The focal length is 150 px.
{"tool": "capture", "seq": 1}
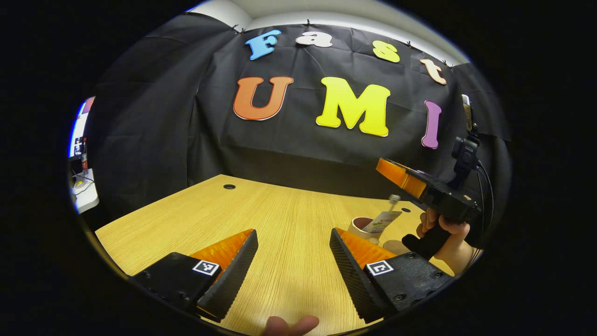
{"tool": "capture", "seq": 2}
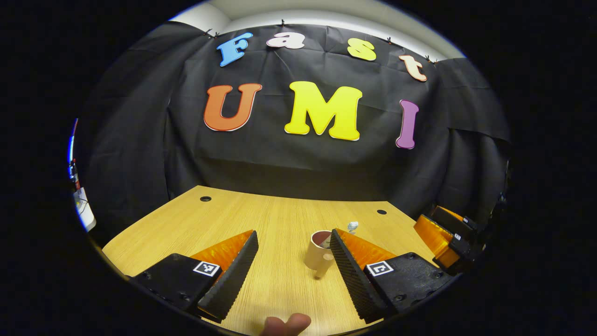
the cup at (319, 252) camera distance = 26 centimetres.
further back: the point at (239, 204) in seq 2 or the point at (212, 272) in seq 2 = The point at (239, 204) in seq 2.
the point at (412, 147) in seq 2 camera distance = 61 centimetres.
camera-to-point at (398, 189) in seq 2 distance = 68 centimetres.
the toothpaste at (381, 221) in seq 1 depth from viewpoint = 22 centimetres.
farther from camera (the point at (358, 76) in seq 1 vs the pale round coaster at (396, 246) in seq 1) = The point at (358, 76) in seq 1.
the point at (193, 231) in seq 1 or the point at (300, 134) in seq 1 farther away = The point at (300, 134) in seq 1.
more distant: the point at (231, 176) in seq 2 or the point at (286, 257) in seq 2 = The point at (231, 176) in seq 2.
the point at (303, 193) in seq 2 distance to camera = 70 centimetres.
